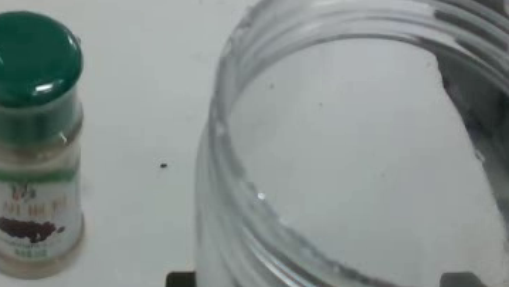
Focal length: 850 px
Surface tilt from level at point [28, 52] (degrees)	3 deg
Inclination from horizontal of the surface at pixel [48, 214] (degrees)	90 deg
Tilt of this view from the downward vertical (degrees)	39 deg
